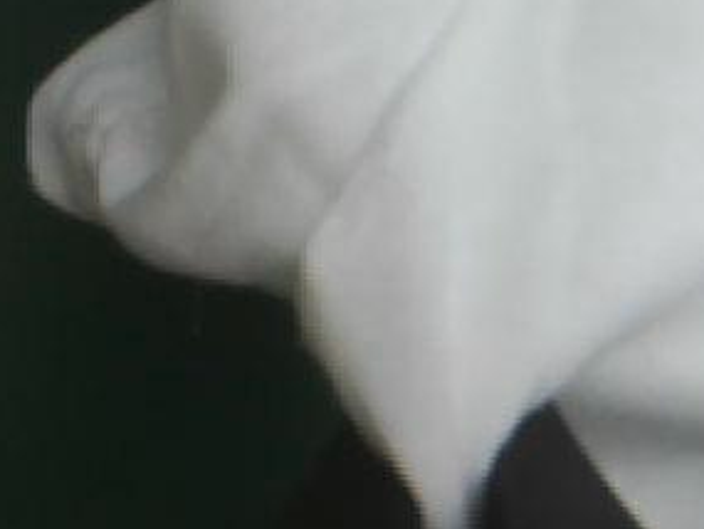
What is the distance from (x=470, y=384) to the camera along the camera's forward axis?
108 mm

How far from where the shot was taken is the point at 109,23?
0.24 meters

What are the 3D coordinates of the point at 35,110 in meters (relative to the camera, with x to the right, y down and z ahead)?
(-0.060, -0.030, 0.236)

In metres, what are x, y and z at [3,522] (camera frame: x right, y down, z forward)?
(-0.068, 0.050, 0.257)

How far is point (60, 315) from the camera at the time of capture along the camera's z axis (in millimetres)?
249

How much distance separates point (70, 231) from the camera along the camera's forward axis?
0.808 ft

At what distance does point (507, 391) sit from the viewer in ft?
0.35

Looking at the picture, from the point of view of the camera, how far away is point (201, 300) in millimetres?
249

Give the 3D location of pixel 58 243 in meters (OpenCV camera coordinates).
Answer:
(-0.057, -0.005, 0.247)

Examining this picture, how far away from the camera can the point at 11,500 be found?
0.839 ft

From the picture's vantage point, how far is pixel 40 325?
0.25 meters

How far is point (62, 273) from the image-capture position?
248mm

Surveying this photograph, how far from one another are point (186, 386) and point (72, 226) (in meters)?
0.04
